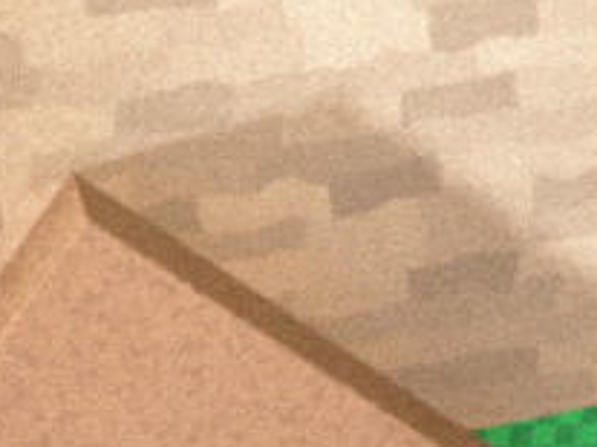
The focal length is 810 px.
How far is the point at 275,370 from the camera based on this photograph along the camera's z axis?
0.266 meters

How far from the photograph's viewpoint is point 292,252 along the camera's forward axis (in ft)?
1.065

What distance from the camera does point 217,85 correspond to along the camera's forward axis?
0.970ft

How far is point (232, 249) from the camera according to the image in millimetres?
316
